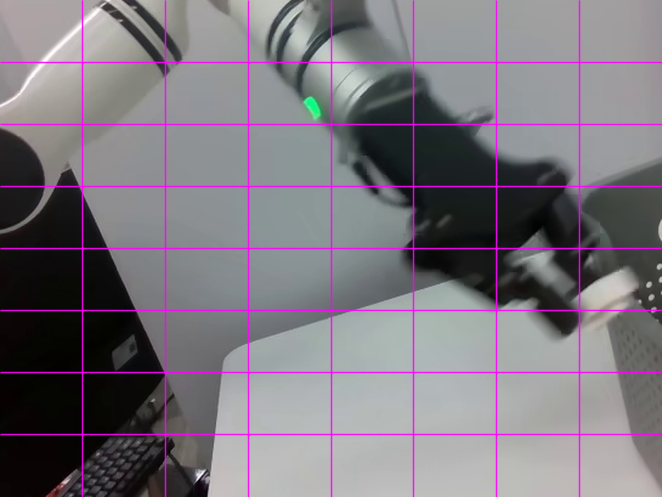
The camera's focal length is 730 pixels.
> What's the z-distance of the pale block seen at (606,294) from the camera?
40.7 cm, roughly.
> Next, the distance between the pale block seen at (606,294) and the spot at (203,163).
Close to 56.0 cm.
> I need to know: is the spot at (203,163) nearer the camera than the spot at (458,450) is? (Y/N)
N
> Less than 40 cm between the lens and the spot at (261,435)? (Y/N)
N
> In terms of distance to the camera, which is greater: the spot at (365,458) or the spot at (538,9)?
The spot at (538,9) is further.
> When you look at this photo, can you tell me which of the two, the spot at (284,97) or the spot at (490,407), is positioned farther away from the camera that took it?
The spot at (284,97) is farther.
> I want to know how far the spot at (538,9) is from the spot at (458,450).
Around 48.5 cm.
